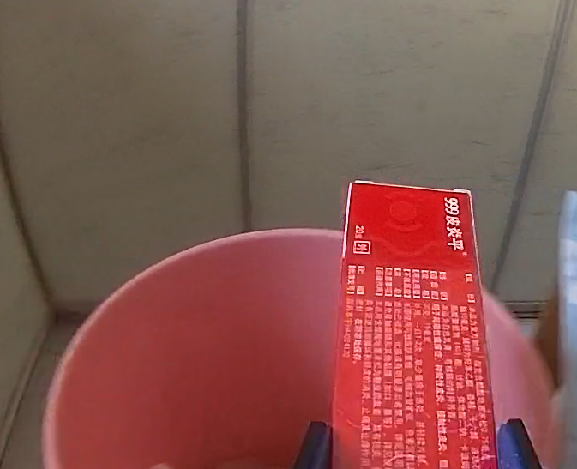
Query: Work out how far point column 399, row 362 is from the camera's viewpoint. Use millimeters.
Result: 126
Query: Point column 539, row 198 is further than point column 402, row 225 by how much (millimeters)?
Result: 572
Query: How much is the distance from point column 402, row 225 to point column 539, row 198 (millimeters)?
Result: 666
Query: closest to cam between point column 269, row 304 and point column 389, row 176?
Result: point column 269, row 304
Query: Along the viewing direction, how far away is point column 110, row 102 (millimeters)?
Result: 679
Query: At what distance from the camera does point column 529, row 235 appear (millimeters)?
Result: 769
